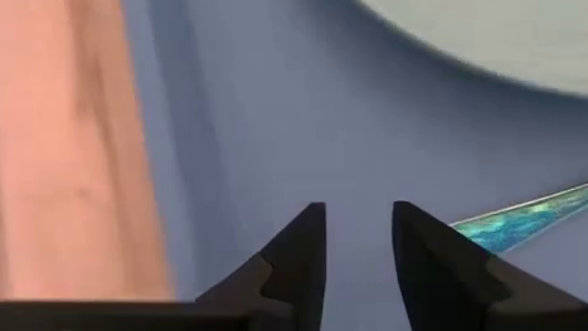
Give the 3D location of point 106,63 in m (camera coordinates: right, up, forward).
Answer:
(-0.080, 0.044, 0.177)

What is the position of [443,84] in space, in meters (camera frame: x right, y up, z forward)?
(0.059, 0.032, 0.156)

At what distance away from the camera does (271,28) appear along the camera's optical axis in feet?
0.558

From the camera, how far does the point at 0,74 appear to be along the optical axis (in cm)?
18.1

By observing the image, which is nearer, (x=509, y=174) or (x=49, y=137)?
(x=509, y=174)

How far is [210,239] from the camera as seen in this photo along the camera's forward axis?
0.462 ft

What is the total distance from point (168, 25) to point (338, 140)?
8.3 cm

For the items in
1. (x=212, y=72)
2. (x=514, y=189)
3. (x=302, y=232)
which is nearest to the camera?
(x=302, y=232)

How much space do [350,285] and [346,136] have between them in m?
0.055

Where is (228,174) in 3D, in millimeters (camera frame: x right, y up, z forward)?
(-25, -3, 157)

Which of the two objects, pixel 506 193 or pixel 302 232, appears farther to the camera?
pixel 506 193

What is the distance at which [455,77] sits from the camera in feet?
0.514

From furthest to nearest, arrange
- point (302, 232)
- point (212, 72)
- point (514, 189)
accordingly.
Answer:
point (212, 72)
point (514, 189)
point (302, 232)

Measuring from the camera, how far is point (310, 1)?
0.171 metres

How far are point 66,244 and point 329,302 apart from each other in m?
0.102

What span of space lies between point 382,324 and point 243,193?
6.7 cm

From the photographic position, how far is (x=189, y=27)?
0.173m

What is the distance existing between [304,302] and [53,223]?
13.4cm

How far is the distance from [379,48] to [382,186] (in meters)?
0.057

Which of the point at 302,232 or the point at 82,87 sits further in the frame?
the point at 82,87

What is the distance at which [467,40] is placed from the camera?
14.3cm

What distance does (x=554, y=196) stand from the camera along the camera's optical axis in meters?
0.142

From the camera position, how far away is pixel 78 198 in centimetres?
16.4
